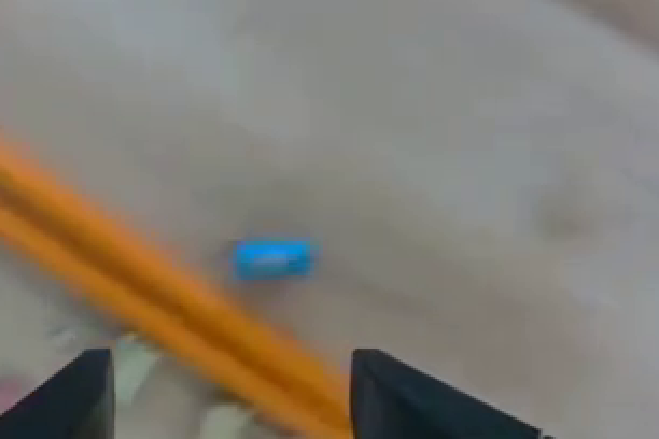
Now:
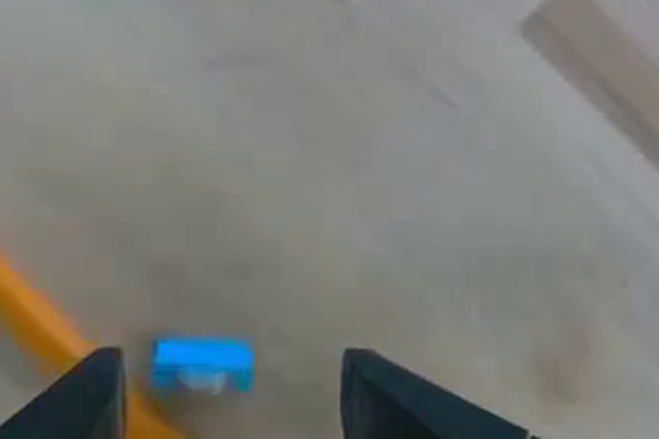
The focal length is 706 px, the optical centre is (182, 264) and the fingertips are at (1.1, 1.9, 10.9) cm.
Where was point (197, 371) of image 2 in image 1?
[268, 263]
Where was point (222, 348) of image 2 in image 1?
[286, 245]
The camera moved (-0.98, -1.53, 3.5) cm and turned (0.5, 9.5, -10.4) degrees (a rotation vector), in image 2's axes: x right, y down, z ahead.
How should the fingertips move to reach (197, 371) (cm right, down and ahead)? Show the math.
Match in image 1: (268, 263)
Lens distortion: small
With the camera's turn undone = (268, 263) rotated by (-0.5, -9.5, 10.4) degrees = (149, 274)
Disparity in y = 274 - 371 = -97 px
Pixels from centre = 274 - 264 = 10 px
Depth = (focal length · move down - pixels from centre · move ahead) / disparity = (706 · (-1.53) - 10 · 3.5) / (-97) = (-1080.18 - 35) / (-97) = -1115.18 / (-97) = 11.5 cm
Right of the camera = (x - centre x) · depth / focal length = (197 - 182) · 11.5 / 706 = 0.2 cm
Down from the camera = (y - centre y) · depth / focal length = (371 - 264) · 11.5 / 706 = 1.7 cm
From the fingertips = (right, down, depth) - fingertips = (0.2, 1.7, 11.5) - (1.1, 1.9, 10.9) = (-0.9, -0.2, 0.6) cm
Would closing now pinch that exact spot? maybe
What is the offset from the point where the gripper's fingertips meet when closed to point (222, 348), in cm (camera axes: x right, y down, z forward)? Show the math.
Match in image 1: (286, 245)
Lens distortion: small
With the camera's turn undone = (286, 245) rotated by (-0.5, -9.5, 10.4) degrees = (170, 260)
Disparity in y = 260 - 348 = -88 px
Pixels from centre = 260 - 264 = -4 px
Depth = (focal length · move down - pixels from centre · move ahead) / disparity = (706 · (-1.53) - (-4) · 3.5) / (-88) = (-1080.18 - (-14)) / (-88) = -1066.18 / (-88) = 12.1 cm
Right of the camera = (x - centre x) · depth / focal length = (222 - 182) · 12.1 / 706 = 0.7 cm
Down from the camera = (y - centre y) · depth / focal length = (348 - 264) · 12.1 / 706 = 1.4 cm
From the fingertips = (right, down, depth) - fingertips = (0.7, 1.4, 12.1) - (1.1, 1.9, 10.9) = (-0.4, -0.5, 1.2) cm
Would closing now pinch that exact spot? maybe
